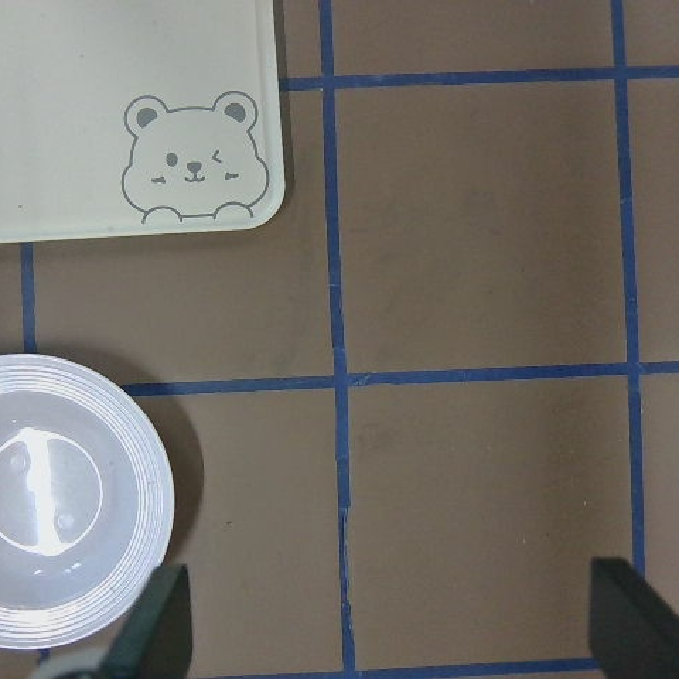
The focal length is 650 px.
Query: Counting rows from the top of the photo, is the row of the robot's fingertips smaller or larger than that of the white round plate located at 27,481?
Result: The row number is larger for the robot's fingertips.
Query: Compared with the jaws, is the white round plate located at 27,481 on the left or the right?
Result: For the white round plate located at 27,481, it's left.
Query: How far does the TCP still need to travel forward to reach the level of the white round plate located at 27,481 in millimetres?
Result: Approx. 352 mm.
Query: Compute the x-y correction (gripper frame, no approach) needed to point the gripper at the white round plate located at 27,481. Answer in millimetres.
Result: In the gripper frame, pointing the fingers straight at the white round plate located at 27,481 calls for a shift of 258 mm to the left and 87 mm down.
